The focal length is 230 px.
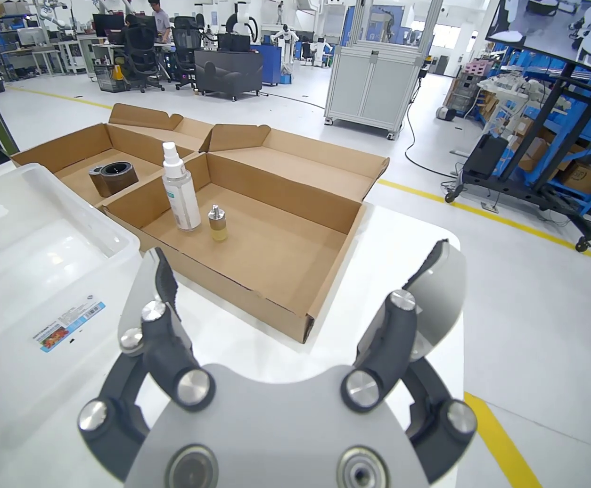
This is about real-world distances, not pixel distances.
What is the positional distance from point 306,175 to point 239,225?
0.517 feet

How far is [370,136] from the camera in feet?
7.991

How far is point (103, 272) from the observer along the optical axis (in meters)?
0.206

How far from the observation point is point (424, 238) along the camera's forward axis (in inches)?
15.91

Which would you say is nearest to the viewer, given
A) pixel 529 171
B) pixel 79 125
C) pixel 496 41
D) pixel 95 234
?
pixel 95 234

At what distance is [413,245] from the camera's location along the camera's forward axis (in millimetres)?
390

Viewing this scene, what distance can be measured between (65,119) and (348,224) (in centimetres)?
347.4

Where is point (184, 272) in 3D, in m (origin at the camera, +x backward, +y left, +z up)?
(-0.300, 0.151, -0.037)

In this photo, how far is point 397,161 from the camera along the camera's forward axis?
79.64 inches

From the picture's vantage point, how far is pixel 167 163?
0.293 meters

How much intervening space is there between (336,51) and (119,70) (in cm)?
334.6

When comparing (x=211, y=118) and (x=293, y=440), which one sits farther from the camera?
(x=211, y=118)

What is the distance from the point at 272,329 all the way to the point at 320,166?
38.7cm

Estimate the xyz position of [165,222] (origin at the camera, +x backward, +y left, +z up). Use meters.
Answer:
(-0.379, 0.226, 0.038)

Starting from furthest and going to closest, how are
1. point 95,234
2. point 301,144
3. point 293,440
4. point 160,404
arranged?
1. point 301,144
2. point 95,234
3. point 160,404
4. point 293,440

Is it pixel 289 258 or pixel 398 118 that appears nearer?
pixel 289 258

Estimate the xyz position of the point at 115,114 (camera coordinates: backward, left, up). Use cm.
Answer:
(-51.2, 45.3, 32.4)

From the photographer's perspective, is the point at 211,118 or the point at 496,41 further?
the point at 211,118

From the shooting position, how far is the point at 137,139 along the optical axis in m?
0.483

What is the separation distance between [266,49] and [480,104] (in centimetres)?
354.7

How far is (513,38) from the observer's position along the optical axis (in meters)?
1.027

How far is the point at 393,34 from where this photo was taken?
2.009 m

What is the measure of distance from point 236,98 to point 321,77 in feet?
9.510
